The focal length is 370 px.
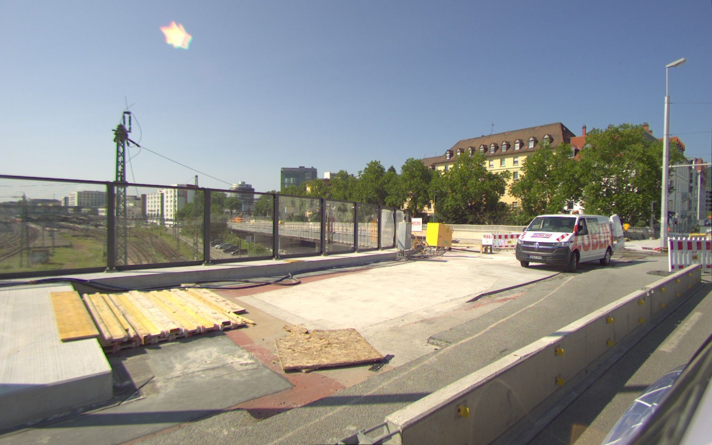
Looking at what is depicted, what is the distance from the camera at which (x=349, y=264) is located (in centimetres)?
1184

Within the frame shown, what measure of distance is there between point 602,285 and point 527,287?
5.39ft

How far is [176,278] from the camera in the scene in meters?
7.90

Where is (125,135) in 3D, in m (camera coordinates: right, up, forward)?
(-10.99, 3.90, 17.93)

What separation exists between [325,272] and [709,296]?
857cm

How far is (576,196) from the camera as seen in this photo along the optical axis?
2581 inches

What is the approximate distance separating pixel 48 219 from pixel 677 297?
11.9 meters

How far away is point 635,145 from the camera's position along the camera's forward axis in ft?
164

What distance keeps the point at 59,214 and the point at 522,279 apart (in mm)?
11081

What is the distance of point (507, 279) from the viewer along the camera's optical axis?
10387 millimetres

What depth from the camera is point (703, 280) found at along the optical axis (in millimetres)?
8997

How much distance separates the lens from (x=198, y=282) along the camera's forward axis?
26.4ft

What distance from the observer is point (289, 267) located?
9.96 m

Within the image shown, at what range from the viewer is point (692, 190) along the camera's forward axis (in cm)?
7730

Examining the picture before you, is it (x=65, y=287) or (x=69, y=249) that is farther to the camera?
(x=69, y=249)

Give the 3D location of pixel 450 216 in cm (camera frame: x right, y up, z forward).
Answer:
(2058, 27, 7680)

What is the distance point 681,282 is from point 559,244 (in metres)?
5.04

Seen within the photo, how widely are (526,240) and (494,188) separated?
63942 millimetres

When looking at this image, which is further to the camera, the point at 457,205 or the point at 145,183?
the point at 457,205

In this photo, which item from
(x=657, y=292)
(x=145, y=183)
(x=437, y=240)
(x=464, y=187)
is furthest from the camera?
(x=464, y=187)

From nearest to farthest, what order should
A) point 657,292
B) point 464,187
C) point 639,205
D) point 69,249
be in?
1. point 657,292
2. point 69,249
3. point 639,205
4. point 464,187

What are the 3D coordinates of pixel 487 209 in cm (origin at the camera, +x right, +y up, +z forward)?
(2647, 158, 7169)

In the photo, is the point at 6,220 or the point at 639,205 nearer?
the point at 6,220
